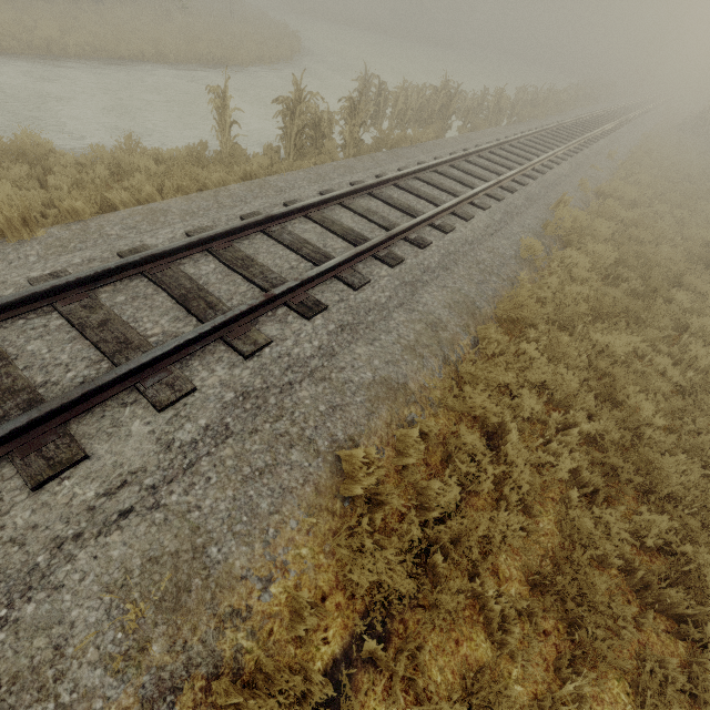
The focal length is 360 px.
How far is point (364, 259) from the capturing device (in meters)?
5.68

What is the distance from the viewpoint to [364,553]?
313cm

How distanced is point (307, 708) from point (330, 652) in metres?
0.38

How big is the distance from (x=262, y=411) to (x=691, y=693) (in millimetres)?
4584

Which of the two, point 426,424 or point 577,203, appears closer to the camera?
point 426,424

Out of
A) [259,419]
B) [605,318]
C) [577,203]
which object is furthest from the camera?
[577,203]

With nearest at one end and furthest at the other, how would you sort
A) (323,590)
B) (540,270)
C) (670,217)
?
1. (323,590)
2. (540,270)
3. (670,217)

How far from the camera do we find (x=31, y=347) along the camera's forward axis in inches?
138

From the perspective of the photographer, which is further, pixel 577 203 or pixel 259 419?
pixel 577 203

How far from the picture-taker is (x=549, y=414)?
511cm

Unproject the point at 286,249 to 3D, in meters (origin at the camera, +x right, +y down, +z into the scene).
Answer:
(-1.07, -1.66, 5.57)

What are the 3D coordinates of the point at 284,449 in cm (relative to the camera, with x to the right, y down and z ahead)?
(-68, 91, 342)

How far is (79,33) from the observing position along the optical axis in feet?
43.5

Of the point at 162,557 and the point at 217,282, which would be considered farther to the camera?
the point at 217,282

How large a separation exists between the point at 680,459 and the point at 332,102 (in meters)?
18.3

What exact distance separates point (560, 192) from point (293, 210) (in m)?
9.19

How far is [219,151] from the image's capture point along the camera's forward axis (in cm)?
899

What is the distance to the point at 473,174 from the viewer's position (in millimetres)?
9828

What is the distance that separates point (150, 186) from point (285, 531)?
6315mm

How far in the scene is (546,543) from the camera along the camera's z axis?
3848 millimetres

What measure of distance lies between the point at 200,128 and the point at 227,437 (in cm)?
1136

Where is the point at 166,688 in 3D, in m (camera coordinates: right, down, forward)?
(-1.22, 2.17, 2.31)

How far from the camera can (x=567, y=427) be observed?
16.0ft
